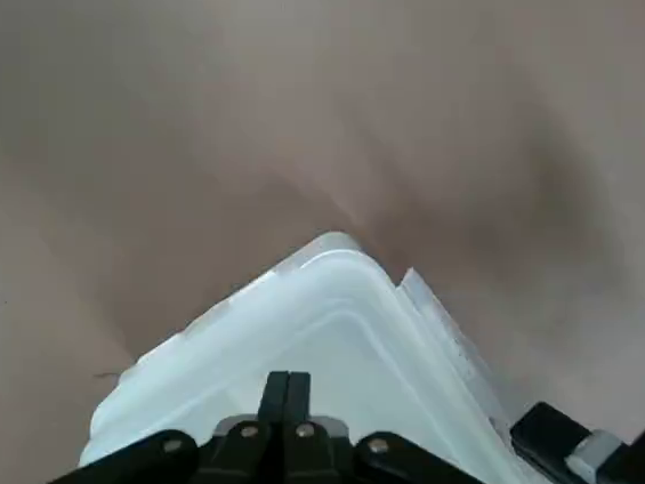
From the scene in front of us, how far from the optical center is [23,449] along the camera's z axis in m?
0.320

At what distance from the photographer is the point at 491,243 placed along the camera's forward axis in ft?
0.930

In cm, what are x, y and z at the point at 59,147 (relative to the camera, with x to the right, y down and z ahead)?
(-16.7, -6.0, 27.8)

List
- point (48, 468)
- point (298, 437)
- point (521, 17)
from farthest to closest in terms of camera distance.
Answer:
point (48, 468) → point (521, 17) → point (298, 437)

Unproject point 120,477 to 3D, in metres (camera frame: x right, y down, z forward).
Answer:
(-0.042, 0.049, 0.090)

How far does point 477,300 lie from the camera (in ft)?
0.953

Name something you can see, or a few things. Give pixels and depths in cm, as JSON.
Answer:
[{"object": "lid", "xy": [324, 351], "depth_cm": 16.6}]

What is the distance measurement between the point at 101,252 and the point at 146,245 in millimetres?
32

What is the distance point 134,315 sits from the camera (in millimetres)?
298

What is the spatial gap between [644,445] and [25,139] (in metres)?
0.363

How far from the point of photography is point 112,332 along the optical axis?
0.986ft

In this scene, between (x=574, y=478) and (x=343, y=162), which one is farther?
(x=343, y=162)

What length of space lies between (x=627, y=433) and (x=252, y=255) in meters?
0.286

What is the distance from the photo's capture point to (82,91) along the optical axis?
271mm

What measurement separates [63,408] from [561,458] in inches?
12.49

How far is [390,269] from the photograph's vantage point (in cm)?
28.8

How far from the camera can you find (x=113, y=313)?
298 millimetres
